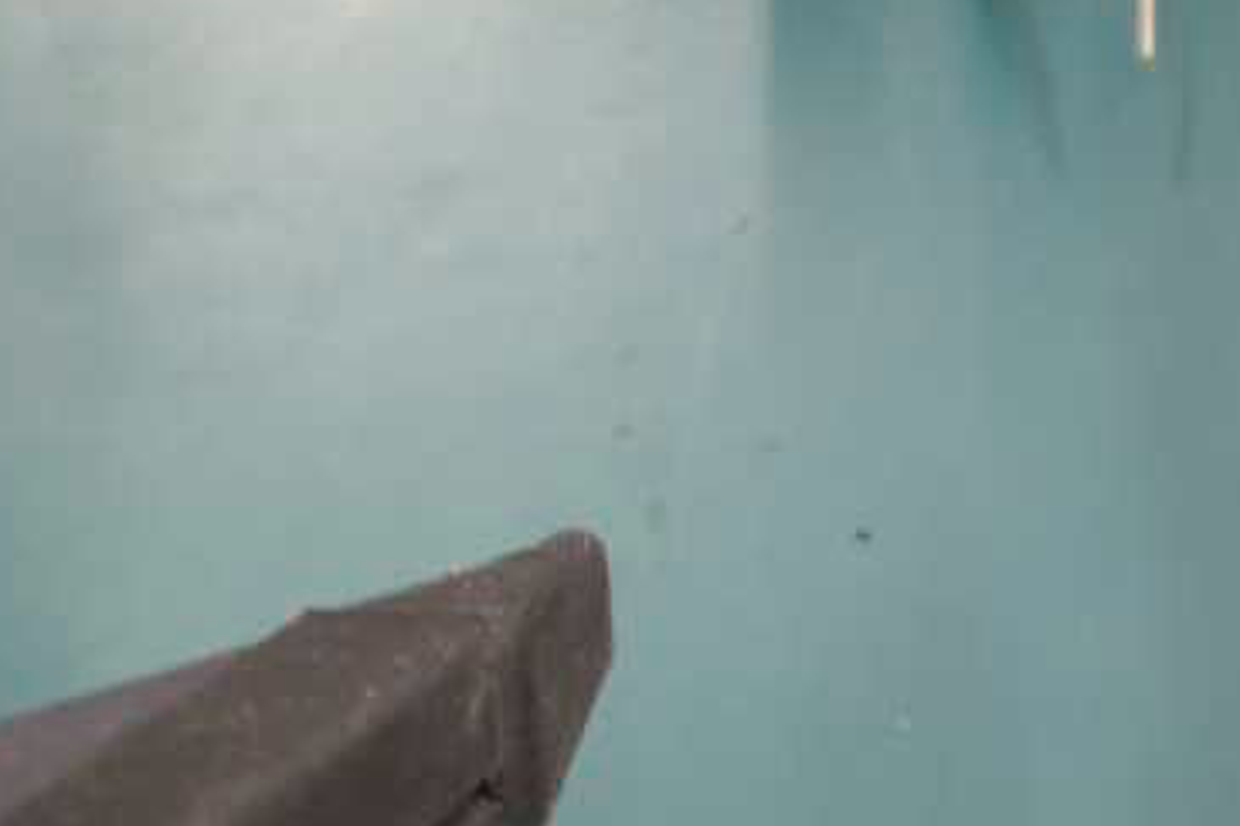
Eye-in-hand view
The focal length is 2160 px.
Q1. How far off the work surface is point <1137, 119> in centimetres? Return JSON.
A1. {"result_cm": 0}

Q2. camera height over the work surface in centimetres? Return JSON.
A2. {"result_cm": 23}

